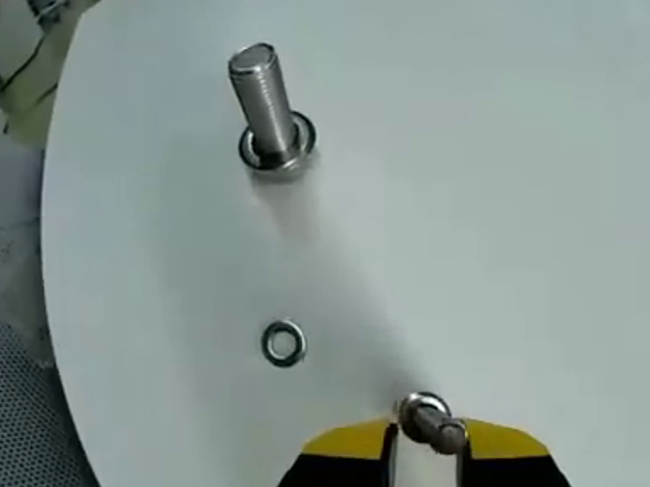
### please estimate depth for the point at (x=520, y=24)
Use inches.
8.2

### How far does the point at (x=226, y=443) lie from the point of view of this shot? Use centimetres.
13.2

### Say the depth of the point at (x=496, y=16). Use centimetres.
21.4

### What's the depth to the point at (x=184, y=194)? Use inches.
7.0

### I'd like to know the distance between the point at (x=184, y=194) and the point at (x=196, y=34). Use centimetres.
15.4

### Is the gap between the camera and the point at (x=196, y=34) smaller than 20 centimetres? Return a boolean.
false

